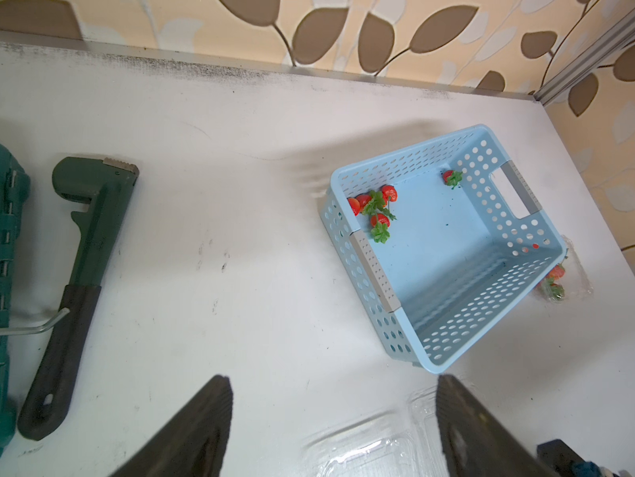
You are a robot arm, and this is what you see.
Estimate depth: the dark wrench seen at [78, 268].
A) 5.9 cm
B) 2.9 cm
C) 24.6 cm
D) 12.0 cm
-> C) 24.6 cm
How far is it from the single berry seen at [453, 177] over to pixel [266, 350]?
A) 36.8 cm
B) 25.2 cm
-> A) 36.8 cm
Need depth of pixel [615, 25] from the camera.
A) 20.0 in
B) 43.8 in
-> A) 20.0 in
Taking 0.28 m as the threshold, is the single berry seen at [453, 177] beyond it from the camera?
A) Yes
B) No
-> A) Yes
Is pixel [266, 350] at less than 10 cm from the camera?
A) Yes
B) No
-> B) No
